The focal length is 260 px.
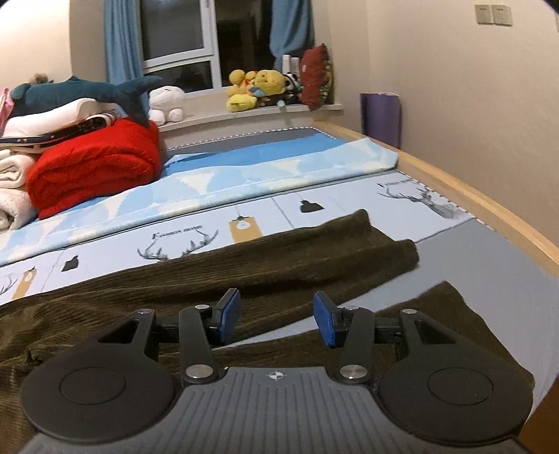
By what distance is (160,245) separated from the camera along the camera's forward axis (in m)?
0.53

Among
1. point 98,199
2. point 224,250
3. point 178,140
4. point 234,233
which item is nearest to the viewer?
point 224,250

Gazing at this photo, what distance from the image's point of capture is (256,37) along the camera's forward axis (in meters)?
1.70

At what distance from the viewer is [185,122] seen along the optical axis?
121.0 cm

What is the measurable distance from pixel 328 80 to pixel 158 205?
1119 millimetres

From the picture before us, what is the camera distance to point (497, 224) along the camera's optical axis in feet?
1.42

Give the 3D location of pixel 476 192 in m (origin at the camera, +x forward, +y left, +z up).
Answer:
(0.527, -0.520, 0.109)

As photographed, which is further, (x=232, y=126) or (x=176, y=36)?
(x=176, y=36)

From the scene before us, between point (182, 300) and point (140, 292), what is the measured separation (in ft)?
0.24

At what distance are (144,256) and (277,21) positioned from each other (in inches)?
75.40

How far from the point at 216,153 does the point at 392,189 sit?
724 mm

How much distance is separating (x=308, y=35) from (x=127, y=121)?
149.0 centimetres

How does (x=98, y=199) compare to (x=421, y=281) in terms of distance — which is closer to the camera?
(x=421, y=281)

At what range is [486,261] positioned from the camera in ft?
1.23

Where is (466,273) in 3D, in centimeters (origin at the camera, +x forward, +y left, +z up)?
(36.2, -33.0, -7.0)

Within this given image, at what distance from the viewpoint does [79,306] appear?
325 mm

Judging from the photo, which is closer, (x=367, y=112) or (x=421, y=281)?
(x=421, y=281)

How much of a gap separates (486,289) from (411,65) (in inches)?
45.04

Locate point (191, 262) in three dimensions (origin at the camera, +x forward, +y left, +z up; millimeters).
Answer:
(429, 148, -48)

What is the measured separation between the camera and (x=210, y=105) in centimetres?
145.0

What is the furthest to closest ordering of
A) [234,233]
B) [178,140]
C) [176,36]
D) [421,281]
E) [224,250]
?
[176,36]
[178,140]
[234,233]
[224,250]
[421,281]

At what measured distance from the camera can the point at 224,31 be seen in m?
1.62

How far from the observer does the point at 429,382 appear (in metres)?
0.05
